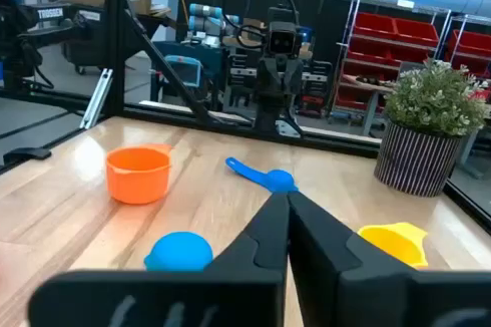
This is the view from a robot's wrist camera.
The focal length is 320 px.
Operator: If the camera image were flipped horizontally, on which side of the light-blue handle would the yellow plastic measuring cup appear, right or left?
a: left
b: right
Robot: a
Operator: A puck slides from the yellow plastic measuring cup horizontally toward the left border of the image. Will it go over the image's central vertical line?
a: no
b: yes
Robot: b
